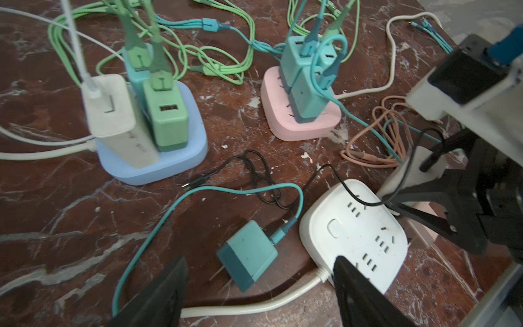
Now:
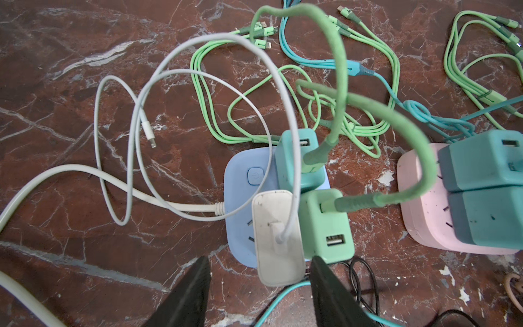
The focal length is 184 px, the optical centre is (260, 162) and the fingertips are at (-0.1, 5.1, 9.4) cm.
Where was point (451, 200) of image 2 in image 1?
[289, 98]
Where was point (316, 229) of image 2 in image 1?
[149, 101]
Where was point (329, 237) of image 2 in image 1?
[162, 106]
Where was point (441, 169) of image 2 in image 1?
[281, 81]
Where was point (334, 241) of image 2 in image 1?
[168, 109]
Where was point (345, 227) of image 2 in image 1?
[178, 100]
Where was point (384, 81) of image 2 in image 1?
[241, 34]
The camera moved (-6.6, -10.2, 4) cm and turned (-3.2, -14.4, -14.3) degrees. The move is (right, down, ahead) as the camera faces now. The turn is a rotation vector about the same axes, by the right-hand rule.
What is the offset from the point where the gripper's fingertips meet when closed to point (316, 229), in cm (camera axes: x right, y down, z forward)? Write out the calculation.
Match in image 1: (149, 101)
Lens distortion: small
Corrected for the turn = (149, 101) rotated by (3.2, 14.4, 14.3) degrees = (220, 78)
Parallax in y = 78 - 229 = -151 px
Pixels from centre = 78 - 162 = -84 px
Depth = (focal length * move down - pixels from centre * move ahead) / parallax = (184 * (-10.2) - (-84) * 4) / (-151) = (-1876.8 - (-336)) / (-151) = -1540.8 / (-151) = 10.2 cm
Right of the camera: about 3.1 cm
Down from the camera: about 3.5 cm
From the fingertips = (right, down, depth) - fingertips = (3.1, 3.5, 10.2) - (-0.1, 5.1, 9.4) = (3.2, -1.6, 0.8) cm
Between the fingers? maybe
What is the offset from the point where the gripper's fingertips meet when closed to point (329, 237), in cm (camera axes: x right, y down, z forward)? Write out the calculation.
Match in image 1: (162, 106)
Lens distortion: small
Corrected for the turn = (162, 106) rotated by (3.2, 14.4, 14.3) degrees = (230, 84)
Parallax in y = 84 - 237 = -153 px
Pixels from centre = 84 - 162 = -78 px
Depth = (focal length * move down - pixels from centre * move ahead) / parallax = (184 * (-10.2) - (-78) * 4) / (-153) = (-1876.8 - (-312)) / (-153) = -1564.8 / (-153) = 10.2 cm
Right of the camera: about 3.9 cm
Down from the camera: about 3.9 cm
From the fingertips = (right, down, depth) - fingertips = (3.9, 3.9, 10.2) - (-0.1, 5.1, 9.4) = (4.0, -1.2, 0.8) cm
Between the fingers? maybe
